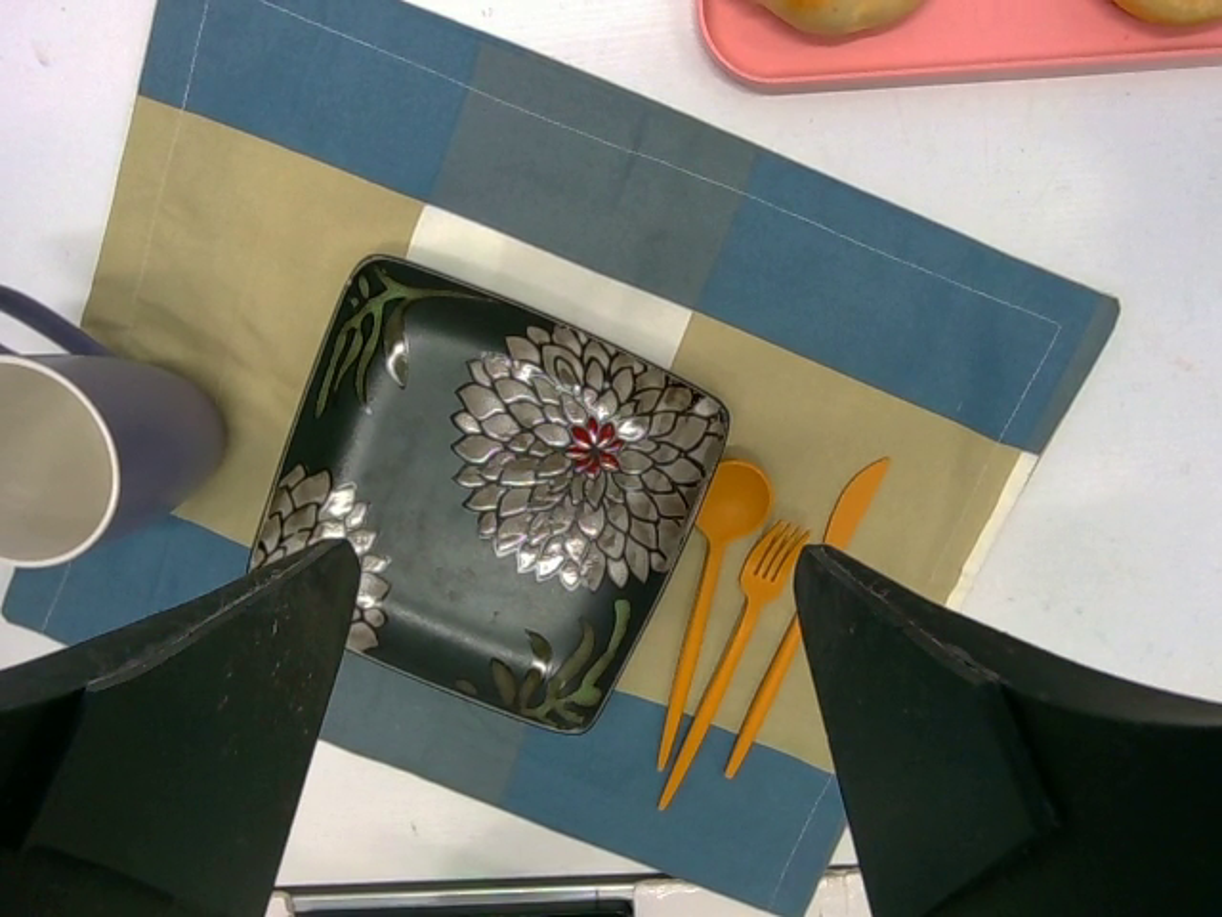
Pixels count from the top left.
Output the position of the grey cup relative to the camera: x, y, z in cm, axes x right, y down, z forward.
(-25.0, -0.5, 35.0)
